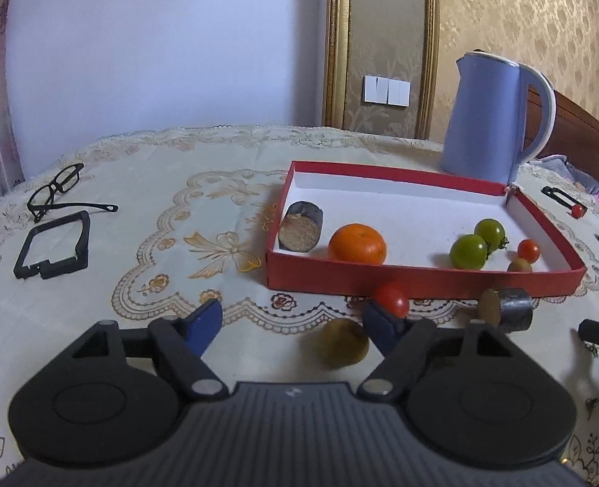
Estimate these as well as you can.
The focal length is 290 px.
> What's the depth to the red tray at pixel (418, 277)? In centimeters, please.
About 18.8 centimeters.
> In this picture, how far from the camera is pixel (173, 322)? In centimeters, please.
About 10.6 centimeters.
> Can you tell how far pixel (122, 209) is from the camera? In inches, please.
About 11.8 inches.
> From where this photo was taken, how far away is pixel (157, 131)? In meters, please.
About 0.632 meters.
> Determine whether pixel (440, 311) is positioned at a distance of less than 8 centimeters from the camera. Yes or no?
No.
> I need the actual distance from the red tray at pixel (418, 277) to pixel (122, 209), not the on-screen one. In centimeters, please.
About 32.0 centimeters.
